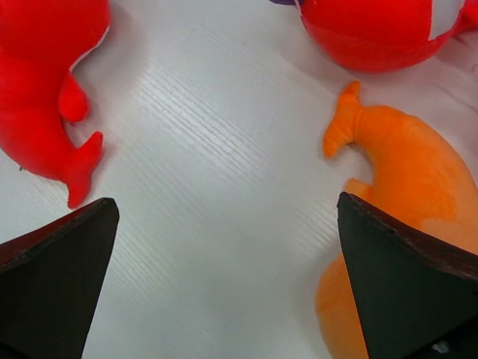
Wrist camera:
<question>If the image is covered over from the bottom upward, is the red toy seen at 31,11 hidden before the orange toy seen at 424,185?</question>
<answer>no</answer>
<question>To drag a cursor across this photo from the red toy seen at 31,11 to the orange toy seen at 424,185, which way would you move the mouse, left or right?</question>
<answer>right</answer>
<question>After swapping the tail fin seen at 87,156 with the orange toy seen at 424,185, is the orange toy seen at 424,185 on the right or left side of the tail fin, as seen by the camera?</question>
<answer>left</answer>
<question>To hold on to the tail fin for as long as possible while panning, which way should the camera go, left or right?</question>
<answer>left</answer>
